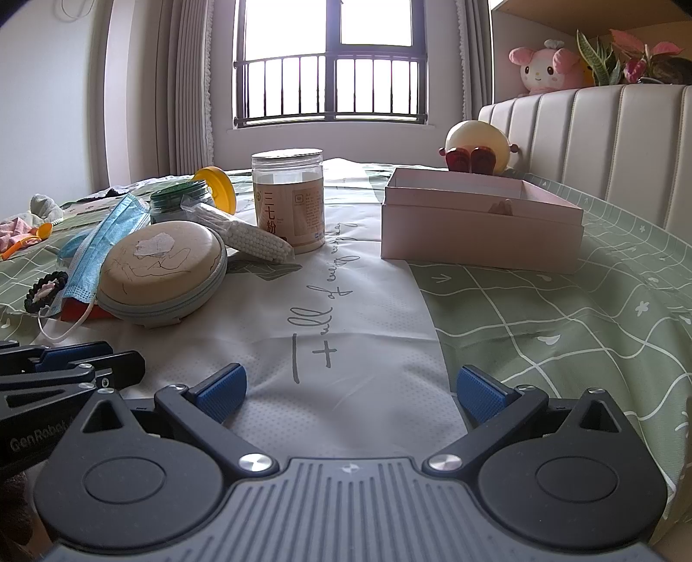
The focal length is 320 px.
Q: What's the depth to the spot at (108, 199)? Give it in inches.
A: 34.9 inches
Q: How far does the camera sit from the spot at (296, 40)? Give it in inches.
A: 72.8 inches
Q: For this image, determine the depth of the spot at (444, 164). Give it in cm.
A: 214.8 centimeters
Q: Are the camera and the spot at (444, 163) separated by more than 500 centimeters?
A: nope
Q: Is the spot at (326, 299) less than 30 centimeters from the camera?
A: yep
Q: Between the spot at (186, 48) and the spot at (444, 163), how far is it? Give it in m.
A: 2.156 meters
